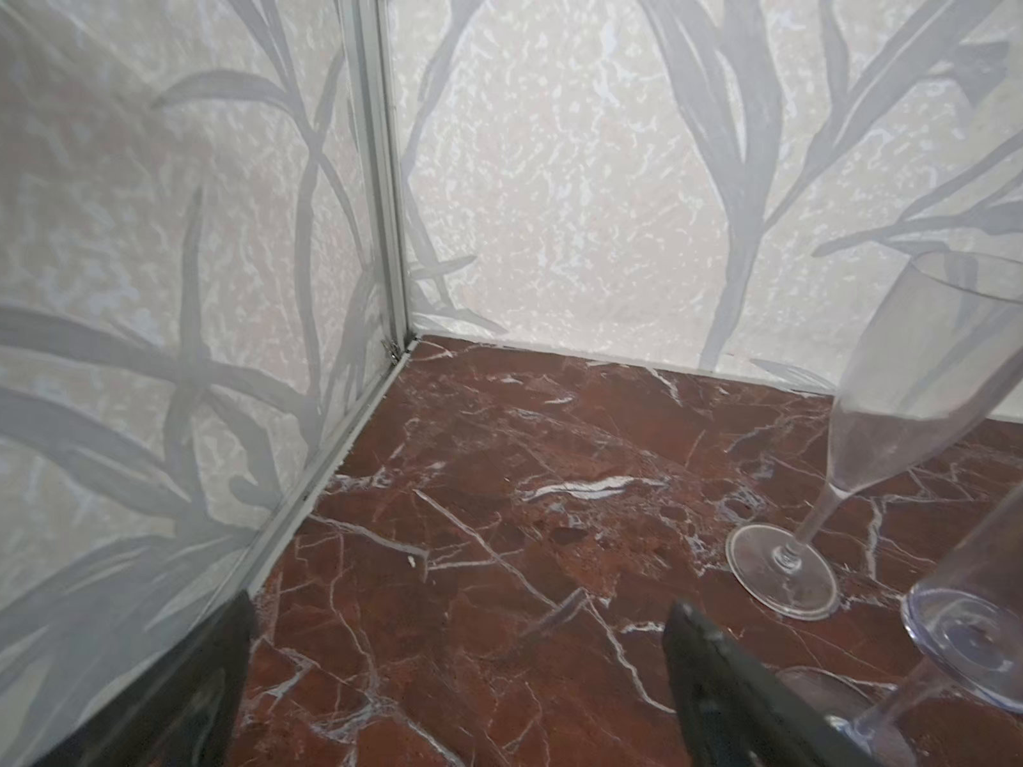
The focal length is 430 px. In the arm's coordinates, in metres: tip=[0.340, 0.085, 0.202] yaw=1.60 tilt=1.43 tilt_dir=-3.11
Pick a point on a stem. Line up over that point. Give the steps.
Stem: at (877, 717)
Where the gripper would land: below the image
Offset right in the image: about 0.230 m
Offset up in the image: about 0.044 m
Image right, in the arm's axes = (cos(yaw), sin(yaw)) = (cos(1.60), sin(1.60)) = (-0.029, 1.000)
Image up, in the arm's axes = (-sin(yaw), cos(yaw)) = (-1.000, -0.029)
Move = offset right * image right + offset up * image up = 0.230 * (-0.029, 1.000) + 0.044 * (-1.000, -0.029) = (-0.051, 0.229) m
Target = tip + move = (0.340, 0.085) + (-0.051, 0.229) = (0.289, 0.314) m
Length of the move = sqrt((-0.051)^2 + 0.229^2) = 0.235 m
Lined up before moving (within 0.02 m)? 0.235 >= 0.02, so no
